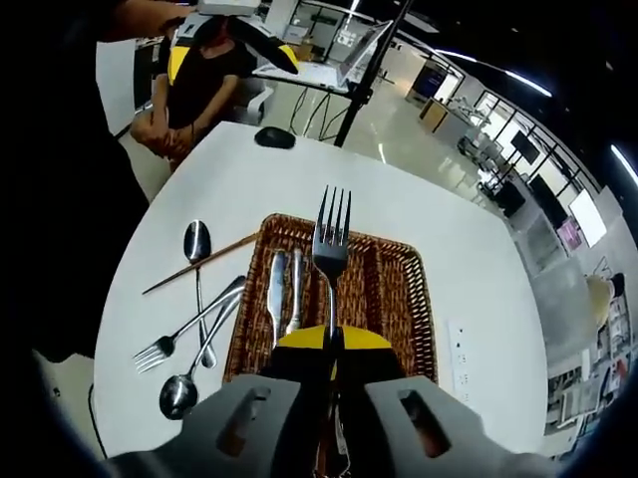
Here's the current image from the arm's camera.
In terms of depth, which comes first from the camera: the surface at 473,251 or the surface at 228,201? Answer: the surface at 228,201
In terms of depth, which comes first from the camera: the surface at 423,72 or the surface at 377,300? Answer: the surface at 377,300
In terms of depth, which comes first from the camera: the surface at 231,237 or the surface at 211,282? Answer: the surface at 211,282
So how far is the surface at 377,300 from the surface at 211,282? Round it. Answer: approx. 22 centimetres
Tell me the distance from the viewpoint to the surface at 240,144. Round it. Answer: approx. 43 centimetres
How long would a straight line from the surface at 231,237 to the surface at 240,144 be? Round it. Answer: approx. 26 centimetres
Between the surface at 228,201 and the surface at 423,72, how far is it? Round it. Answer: approx. 691 centimetres
